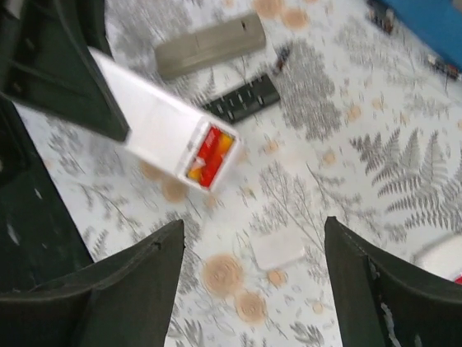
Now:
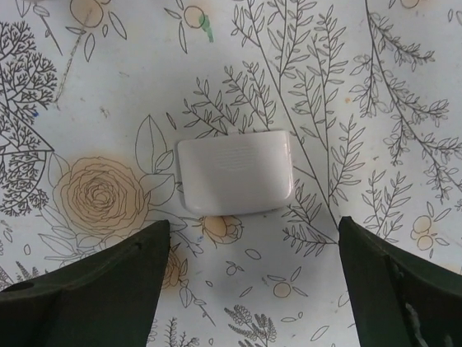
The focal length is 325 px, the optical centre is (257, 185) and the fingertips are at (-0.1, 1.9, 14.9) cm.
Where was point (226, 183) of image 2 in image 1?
[274, 254]
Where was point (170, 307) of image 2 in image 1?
[261, 332]
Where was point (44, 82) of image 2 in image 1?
[196, 231]
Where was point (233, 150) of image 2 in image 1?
[274, 238]
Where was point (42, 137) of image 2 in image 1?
[196, 254]
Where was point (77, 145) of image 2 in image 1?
[209, 254]
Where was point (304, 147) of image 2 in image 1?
[304, 230]
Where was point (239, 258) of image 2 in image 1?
[290, 293]
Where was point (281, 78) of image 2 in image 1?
[285, 205]
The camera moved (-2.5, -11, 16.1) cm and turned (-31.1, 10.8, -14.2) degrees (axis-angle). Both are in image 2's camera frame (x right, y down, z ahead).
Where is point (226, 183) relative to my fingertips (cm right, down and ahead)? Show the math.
Match in image 1: (274, 254)
Lens distortion: small
With the camera's turn undone = (274, 254) rotated by (31.1, -10.8, 14.2) degrees = (216, 68)
Shift in y = 68 - 183 = -115 px
Pixels from centre = 68 - 185 = -117 px
Depth = (focal length * move down - pixels from centre * move ahead) / shift = (325 * (-11) - (-117) * 16.1) / (-115) = (-3575 - (-1883.7)) / (-115) = -1691.3 / (-115) = 14.7 cm
Right of the camera = (x - centre x) * depth / focal length = (226 - 257) * 14.7 / 325 = -1.4 cm
Down from the camera = (y - centre y) * depth / focal length = (183 - 185) * 14.7 / 325 = -0.1 cm
Offset = (right, down, depth) - fingertips = (-1.4, -0.1, 14.7) - (-0.1, 1.9, 14.9) = (-1.3, -2.0, -0.2) cm
Between the fingers? maybe
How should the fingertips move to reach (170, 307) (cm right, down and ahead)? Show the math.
Match in image 1: (261, 332)
Lens distortion: small
With the camera's turn undone = (261, 332) rotated by (31.1, -10.8, 14.2) degrees = (188, 138)
Shift in y = 138 - 307 = -169 px
Pixels from centre = 138 - 185 = -47 px
Depth = (focal length * move down - pixels from centre * move ahead) / shift = (325 * (-11) - (-47) * 16.1) / (-169) = (-3575 - (-756.7)) / (-169) = -2818.3 / (-169) = 16.7 cm
Right of the camera = (x - centre x) * depth / focal length = (170 - 257) * 16.7 / 325 = -4.5 cm
Down from the camera = (y - centre y) * depth / focal length = (307 - 185) * 16.7 / 325 = 6.3 cm
Offset = (right, down, depth) - fingertips = (-4.5, 6.3, 16.7) - (-0.1, 1.9, 14.9) = (-4.4, 4.4, 1.8) cm
Between the fingers? no
